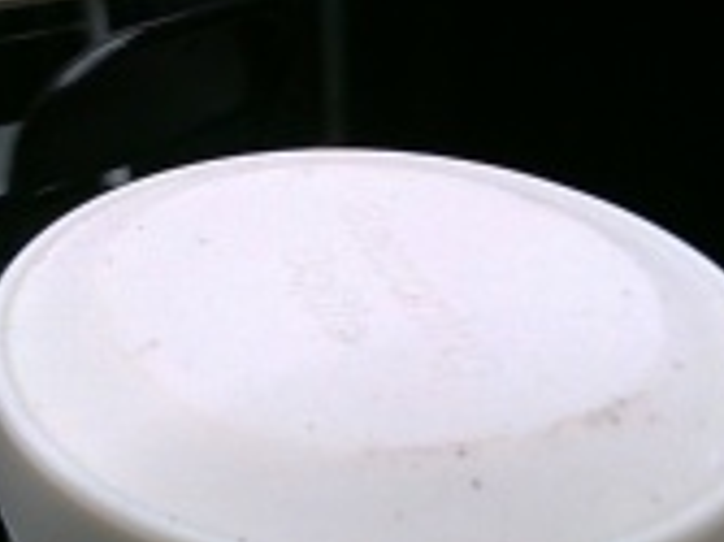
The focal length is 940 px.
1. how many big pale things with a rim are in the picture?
there is just one.
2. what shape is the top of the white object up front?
round, seen at an angle
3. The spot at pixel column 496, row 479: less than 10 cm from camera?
yes
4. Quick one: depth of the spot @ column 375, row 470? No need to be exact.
6 cm
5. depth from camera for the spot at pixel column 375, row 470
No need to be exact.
6 cm
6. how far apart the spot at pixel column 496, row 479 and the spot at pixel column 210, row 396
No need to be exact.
2 cm
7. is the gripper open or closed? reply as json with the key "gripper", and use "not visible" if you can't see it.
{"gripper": "not visible"}
